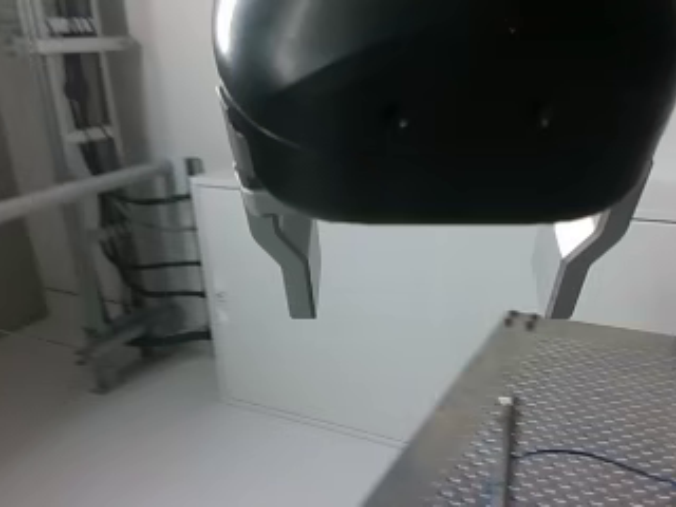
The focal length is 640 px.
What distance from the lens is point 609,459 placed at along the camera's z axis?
582 millimetres

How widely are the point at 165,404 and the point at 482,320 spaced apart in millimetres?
1059

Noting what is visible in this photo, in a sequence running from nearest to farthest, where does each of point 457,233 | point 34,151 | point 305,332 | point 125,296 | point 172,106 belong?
1. point 457,233
2. point 305,332
3. point 172,106
4. point 125,296
5. point 34,151

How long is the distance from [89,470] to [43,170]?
3.882 ft

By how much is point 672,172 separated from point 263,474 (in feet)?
3.975

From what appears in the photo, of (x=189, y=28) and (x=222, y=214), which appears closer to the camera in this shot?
(x=222, y=214)

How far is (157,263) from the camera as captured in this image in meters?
2.194

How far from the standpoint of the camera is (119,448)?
1792 mm

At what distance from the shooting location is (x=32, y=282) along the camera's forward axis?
264.7cm

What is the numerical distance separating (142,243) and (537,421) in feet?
5.722

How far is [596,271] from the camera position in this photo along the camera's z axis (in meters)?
1.275

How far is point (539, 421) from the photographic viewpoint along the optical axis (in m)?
0.646

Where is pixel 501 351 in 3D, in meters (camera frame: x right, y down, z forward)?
(0.206, 0.124, 0.793)

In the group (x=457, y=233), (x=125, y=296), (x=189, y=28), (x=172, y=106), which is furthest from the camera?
(x=125, y=296)

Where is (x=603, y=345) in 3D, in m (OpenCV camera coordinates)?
(0.336, 0.116, 0.791)

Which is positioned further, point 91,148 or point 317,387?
point 91,148

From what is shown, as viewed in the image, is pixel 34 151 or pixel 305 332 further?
pixel 34 151

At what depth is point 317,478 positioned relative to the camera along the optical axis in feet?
5.242

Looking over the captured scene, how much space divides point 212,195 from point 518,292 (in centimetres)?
84.5

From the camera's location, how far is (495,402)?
686 millimetres

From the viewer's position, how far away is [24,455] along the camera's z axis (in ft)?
5.912

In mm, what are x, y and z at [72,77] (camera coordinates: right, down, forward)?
(-746, -497, 1896)

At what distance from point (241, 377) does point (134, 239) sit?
0.598m
